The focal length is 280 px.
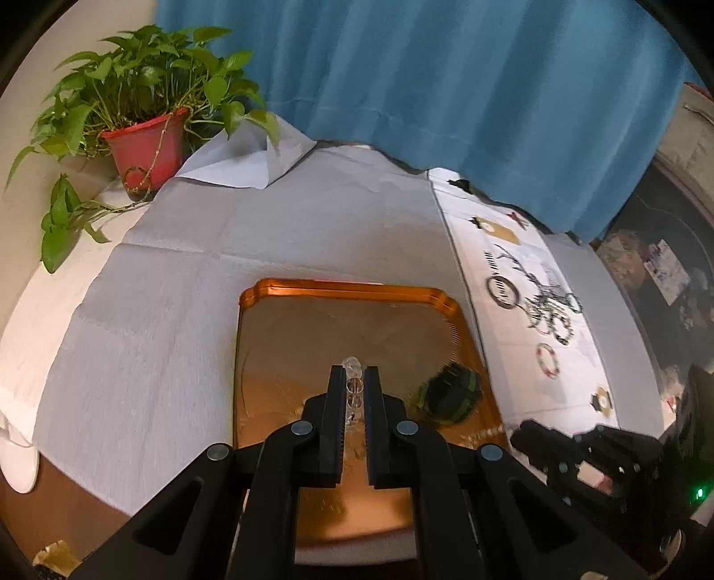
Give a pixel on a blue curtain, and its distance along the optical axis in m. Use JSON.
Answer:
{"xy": [446, 89], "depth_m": 0.393}

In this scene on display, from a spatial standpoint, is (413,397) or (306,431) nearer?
(306,431)

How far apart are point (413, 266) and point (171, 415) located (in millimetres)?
336

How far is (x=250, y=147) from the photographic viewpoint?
1.322 feet

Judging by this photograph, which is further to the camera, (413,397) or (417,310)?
(417,310)

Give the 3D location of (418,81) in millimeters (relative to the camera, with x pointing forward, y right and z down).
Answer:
(406, 126, -443)

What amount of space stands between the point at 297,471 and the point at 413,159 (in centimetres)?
60.1

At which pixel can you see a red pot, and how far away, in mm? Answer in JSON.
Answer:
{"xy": [143, 147], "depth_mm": 257}

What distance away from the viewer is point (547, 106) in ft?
1.15

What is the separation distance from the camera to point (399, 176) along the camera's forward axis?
0.54 meters

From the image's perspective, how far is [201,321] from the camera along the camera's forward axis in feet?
0.81

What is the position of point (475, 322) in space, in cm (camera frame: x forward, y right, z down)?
(33.3, 15.7, 2.5)

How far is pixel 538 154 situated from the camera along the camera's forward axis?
0.45m

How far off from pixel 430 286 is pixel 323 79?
17.07 inches

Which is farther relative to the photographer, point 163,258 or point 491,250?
point 491,250

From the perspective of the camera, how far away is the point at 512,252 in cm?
47.5

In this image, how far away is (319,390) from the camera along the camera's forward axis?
23.6 centimetres

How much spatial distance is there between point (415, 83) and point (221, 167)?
16.11 inches

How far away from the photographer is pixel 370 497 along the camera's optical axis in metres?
0.19
